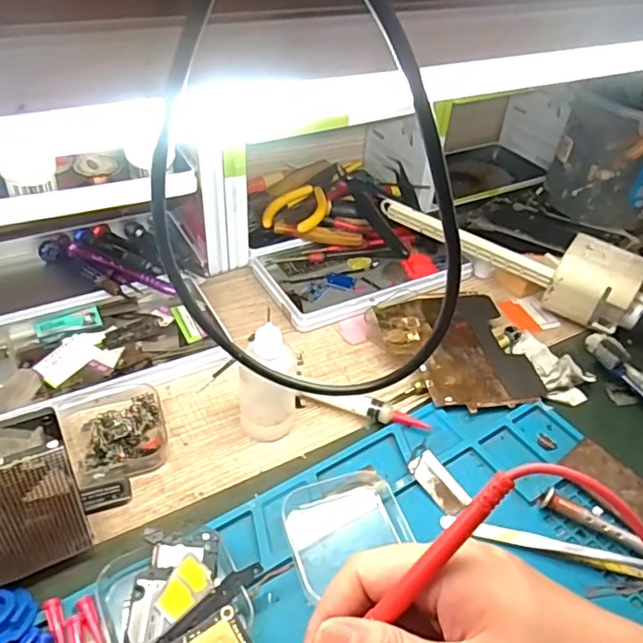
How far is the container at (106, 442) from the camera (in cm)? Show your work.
Endpoints: (68, 450), (165, 420)
Physical size ≈ 6.3 cm
Size in the image = √((165 − 68)² + (450 − 420)²) = 102 px
Focal length ≈ 570 px
Depth = focal length × physical size / size in the image = 570 × 6.3 / 102 = 35.2 cm
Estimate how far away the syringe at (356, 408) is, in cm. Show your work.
Endpoints: (297, 394), (430, 429)
Physical size ≈ 9.0 cm
Size in the image = √((430 − 297)² + (429 − 394)²) = 138 px
Depth = focal length × physical size / size in the image = 570 × 9.0 / 138 = 37.2 cm
